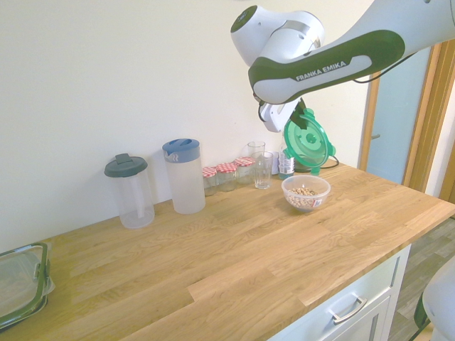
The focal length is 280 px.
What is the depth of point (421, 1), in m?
0.326
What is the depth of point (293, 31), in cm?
49.9
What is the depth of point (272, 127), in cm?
67.8
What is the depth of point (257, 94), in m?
0.526
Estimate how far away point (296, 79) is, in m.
0.458
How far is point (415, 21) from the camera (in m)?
0.339
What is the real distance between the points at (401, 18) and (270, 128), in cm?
37.2
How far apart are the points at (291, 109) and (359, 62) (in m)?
0.311
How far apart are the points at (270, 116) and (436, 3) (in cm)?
36.9
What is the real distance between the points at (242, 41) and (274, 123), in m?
0.200
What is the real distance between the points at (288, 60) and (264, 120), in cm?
21.4
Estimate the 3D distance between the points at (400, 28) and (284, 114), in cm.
35.0
